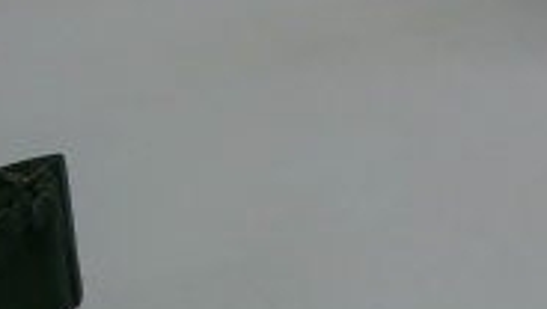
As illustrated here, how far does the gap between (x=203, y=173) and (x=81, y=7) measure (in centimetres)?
15.4

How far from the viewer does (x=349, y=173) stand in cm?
24.7

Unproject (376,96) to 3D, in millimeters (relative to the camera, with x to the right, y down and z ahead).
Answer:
(46, -26, 288)

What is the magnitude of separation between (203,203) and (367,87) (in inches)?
4.01

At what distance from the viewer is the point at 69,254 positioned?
8.9 centimetres

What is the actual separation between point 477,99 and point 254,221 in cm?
12.5

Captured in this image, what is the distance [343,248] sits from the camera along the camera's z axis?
0.711ft

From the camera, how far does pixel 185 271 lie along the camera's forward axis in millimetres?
210

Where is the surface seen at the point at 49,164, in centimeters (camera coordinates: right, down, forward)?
(-2.9, 0.1, 8.6)

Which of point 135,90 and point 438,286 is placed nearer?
point 438,286

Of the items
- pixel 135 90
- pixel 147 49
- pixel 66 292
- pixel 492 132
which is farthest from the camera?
pixel 147 49

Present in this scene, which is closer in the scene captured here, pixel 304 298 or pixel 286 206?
pixel 304 298

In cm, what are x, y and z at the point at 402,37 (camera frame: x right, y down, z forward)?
(6.7, -6.1, 33.0)

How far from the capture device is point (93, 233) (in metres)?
0.223

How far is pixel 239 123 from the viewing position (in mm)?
271

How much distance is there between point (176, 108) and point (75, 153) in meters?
0.046

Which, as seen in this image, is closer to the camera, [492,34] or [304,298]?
[304,298]

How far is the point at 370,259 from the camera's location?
21.3 cm

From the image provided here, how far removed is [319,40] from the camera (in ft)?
1.072

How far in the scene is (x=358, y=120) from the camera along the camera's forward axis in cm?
27.4

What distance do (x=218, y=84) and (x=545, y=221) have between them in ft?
0.494

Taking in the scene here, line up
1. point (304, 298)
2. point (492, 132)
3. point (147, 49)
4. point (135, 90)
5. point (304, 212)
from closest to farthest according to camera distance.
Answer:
point (304, 298) → point (304, 212) → point (492, 132) → point (135, 90) → point (147, 49)

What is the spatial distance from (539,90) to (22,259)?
268 millimetres
